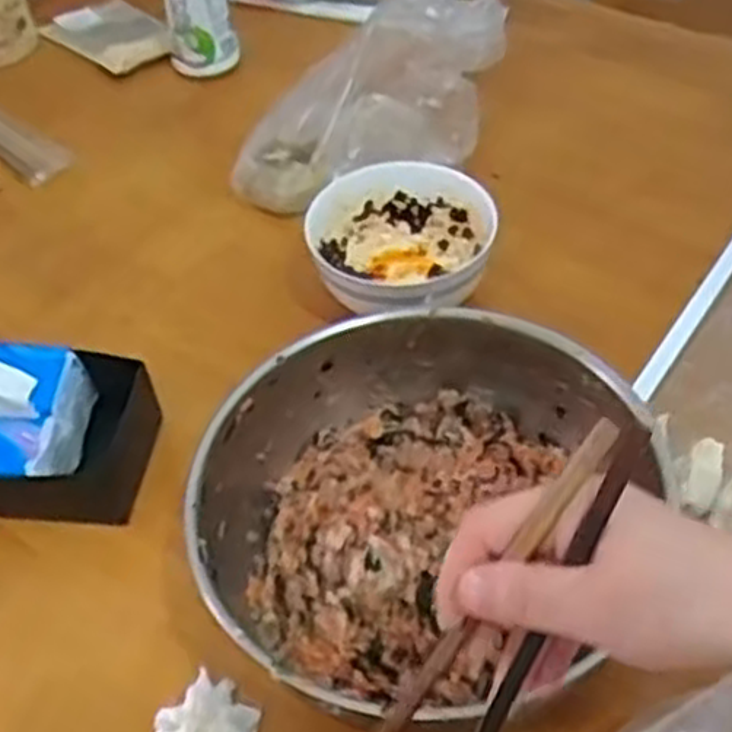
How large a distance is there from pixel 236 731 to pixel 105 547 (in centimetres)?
14.8

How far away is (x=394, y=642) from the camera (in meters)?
0.514

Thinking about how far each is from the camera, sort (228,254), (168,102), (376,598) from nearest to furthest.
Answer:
(376,598) → (228,254) → (168,102)

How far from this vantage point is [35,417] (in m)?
0.587

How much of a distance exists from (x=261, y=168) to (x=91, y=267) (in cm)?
14.3

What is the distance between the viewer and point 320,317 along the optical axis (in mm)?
724

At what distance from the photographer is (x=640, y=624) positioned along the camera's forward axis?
13.25 inches

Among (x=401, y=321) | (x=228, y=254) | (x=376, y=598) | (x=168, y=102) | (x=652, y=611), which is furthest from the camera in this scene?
(x=168, y=102)

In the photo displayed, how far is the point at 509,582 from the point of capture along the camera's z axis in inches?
13.68

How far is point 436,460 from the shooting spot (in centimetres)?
57.6

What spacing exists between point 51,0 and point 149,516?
639 millimetres

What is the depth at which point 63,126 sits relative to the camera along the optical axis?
0.855 meters

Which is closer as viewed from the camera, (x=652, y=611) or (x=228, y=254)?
(x=652, y=611)

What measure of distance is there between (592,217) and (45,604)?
0.471 metres

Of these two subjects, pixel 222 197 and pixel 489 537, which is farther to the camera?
pixel 222 197

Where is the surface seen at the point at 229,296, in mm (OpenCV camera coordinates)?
(-95, -49, 728)

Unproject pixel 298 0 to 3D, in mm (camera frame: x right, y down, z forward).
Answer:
(-65, -348, 983)

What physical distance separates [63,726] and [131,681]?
0.039 m

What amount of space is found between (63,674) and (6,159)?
448mm

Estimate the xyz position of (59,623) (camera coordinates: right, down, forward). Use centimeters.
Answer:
(-16.7, 14.0, 57.2)

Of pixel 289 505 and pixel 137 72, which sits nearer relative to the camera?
pixel 289 505

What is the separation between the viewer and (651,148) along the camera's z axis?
830 millimetres

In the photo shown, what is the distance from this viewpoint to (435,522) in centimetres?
55.7
